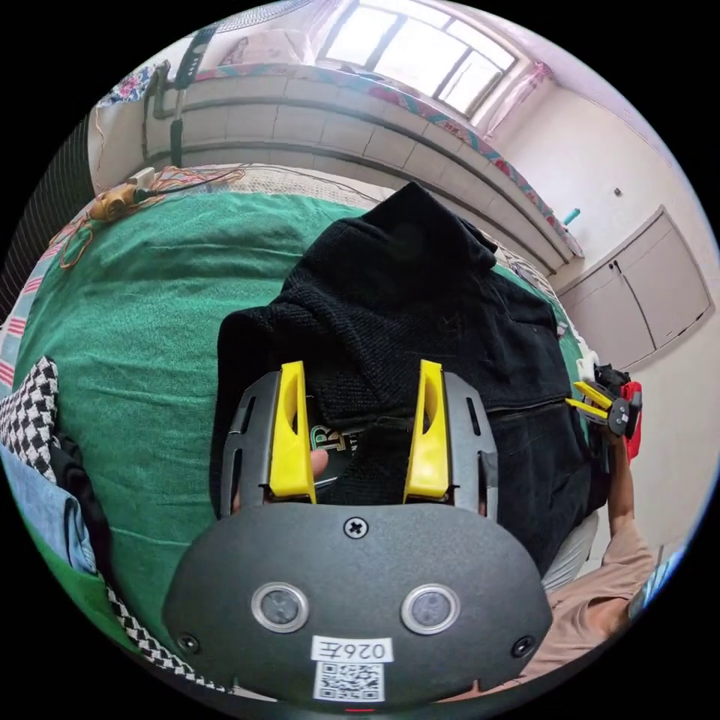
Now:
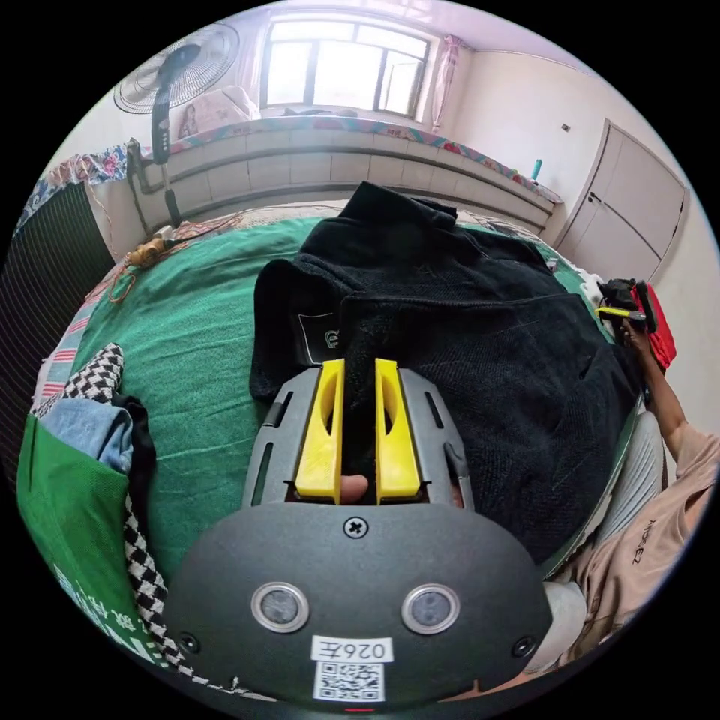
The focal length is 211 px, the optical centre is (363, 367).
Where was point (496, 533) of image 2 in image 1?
on the gripper
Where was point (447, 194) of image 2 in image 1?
[479, 210]
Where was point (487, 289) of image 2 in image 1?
[504, 371]
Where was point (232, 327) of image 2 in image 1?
[183, 376]
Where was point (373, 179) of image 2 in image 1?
[409, 168]
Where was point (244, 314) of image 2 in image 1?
[202, 356]
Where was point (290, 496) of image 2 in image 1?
on the gripper
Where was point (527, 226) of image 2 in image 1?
[540, 266]
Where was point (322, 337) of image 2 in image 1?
hidden
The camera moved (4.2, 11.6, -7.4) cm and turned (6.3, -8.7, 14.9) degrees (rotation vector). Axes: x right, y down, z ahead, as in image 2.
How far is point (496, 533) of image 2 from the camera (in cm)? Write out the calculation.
In image 1: it moves with the camera, so can't triangulate
Estimated depth: about 4.3 cm
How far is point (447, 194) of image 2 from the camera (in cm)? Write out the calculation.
In image 1: (479, 210)
Lens distortion: too large to triangulate
Estimated depth: about 112.9 cm
